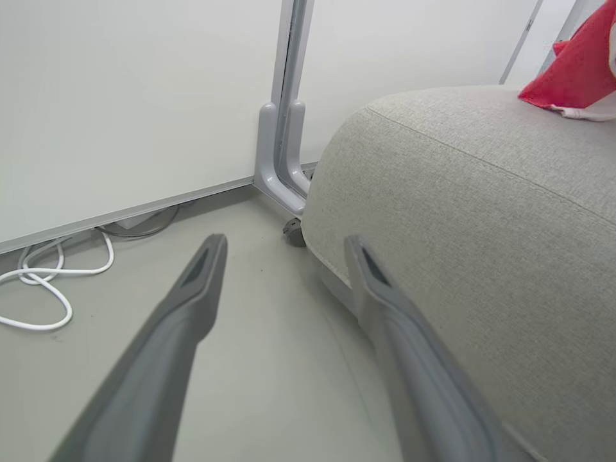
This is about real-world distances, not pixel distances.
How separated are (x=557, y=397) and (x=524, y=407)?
0.035 m

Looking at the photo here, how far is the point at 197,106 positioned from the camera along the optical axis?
51.9 centimetres

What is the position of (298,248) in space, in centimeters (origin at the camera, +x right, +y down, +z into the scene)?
(-2.0, 3.6, 65.3)

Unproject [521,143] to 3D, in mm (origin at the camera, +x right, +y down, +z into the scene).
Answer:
(200, -82, 295)

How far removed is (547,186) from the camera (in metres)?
0.262

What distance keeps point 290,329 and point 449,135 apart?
0.358 m

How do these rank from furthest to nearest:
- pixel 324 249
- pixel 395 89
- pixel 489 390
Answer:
1. pixel 395 89
2. pixel 324 249
3. pixel 489 390

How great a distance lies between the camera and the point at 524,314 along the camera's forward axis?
0.892 ft

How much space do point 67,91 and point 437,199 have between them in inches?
18.60

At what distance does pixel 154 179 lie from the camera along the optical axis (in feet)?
1.782

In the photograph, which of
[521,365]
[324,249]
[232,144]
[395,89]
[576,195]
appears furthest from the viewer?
[395,89]

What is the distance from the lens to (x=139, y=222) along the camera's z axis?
24.29 inches

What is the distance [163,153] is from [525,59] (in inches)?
53.61

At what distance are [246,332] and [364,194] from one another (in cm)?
28.0

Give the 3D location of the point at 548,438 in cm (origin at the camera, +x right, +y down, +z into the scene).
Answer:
(21.7, 18.8, 28.3)

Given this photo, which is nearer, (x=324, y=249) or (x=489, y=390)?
(x=489, y=390)

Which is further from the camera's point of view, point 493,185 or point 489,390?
point 489,390

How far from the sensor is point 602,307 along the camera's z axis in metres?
0.232

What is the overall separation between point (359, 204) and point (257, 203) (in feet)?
1.353

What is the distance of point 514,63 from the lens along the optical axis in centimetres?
120.2

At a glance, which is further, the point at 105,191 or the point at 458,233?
the point at 105,191

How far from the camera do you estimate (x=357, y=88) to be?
29.75 inches

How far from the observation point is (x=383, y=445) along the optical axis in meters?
0.398
